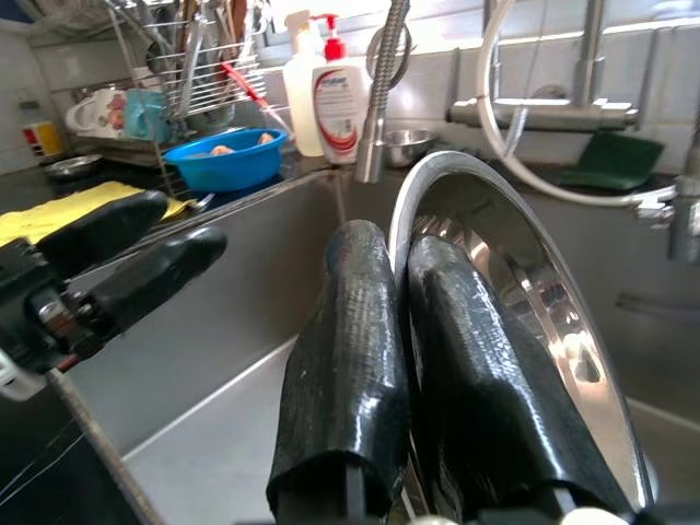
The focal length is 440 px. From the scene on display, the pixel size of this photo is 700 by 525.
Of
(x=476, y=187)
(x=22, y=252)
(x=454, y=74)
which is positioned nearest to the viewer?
(x=476, y=187)

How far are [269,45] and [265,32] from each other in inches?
1.09

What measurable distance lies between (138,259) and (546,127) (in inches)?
14.83

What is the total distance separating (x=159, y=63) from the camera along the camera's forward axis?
2.081 ft

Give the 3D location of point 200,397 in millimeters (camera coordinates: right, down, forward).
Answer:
(-189, 182, 549)

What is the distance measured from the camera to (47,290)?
20.1cm

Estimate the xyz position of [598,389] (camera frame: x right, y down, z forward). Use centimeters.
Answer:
(10.7, 5.9, 18.7)

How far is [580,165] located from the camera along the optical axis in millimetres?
425

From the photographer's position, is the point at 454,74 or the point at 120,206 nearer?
the point at 120,206

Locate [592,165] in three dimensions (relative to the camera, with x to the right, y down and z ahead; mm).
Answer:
(232, -84, 417)

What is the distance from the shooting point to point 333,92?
1.892ft

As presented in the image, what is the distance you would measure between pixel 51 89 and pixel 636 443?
3.870 feet

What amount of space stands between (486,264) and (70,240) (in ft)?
0.726

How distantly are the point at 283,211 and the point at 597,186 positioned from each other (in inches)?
14.31

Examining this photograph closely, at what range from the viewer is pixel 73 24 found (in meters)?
0.849

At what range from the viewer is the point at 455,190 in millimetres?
161

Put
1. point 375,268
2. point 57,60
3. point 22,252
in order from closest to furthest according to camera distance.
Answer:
point 375,268
point 22,252
point 57,60

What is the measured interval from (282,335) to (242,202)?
199mm

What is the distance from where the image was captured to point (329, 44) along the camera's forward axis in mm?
566

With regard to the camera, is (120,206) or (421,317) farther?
(120,206)

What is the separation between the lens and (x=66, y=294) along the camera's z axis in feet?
0.650

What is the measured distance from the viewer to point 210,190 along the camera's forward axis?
1.867 ft

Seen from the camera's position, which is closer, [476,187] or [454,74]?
[476,187]
